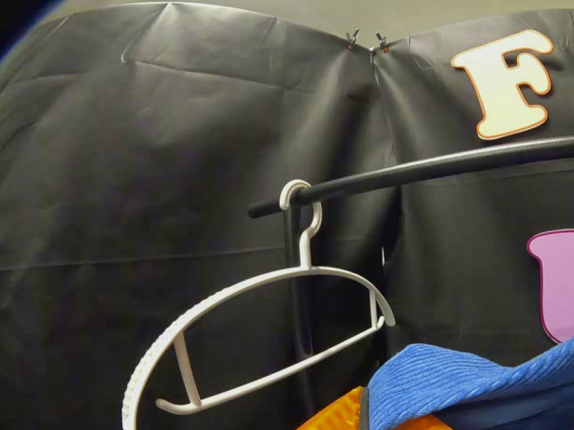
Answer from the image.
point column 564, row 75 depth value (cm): 38.1
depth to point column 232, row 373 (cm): 37.5
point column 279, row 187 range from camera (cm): 52.9
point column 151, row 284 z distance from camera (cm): 36.4
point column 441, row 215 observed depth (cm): 61.2
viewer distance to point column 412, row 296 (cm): 63.5
